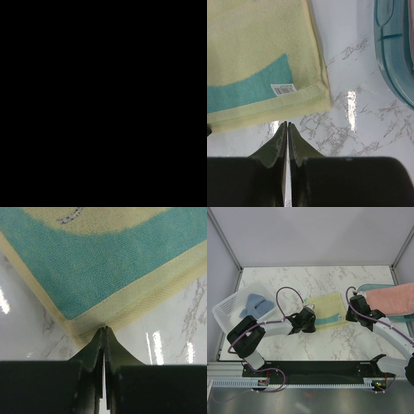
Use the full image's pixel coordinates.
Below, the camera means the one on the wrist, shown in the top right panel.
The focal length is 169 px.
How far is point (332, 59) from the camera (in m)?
0.233
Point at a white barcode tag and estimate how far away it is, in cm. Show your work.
Location: (284, 89)
Endpoints: (272, 90), (295, 90)
Size in pixels = 295 - 272 = 23 px
Actual size ≈ 3.6 cm
Depth = focal length · actual size / size in pixels = 169 · 3.6 / 23 = 26.5 cm
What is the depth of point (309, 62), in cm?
24.1
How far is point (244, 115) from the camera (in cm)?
27.9
